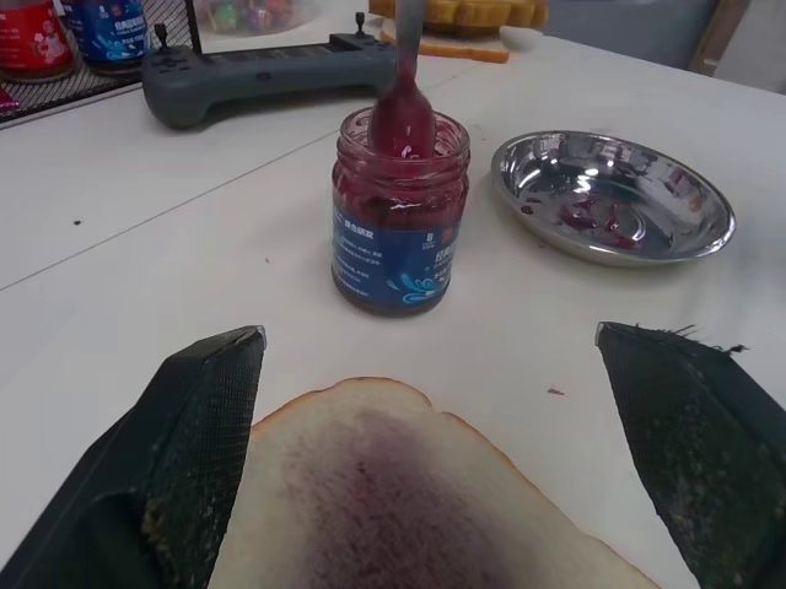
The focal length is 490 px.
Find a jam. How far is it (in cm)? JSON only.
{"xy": [396, 185], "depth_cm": 18.1}
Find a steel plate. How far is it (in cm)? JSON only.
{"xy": [613, 195], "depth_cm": 32.6}
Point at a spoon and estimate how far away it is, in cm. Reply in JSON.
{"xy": [400, 101], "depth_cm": 17.4}
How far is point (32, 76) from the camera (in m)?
0.405
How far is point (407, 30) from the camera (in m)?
0.164
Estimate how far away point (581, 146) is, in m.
0.339
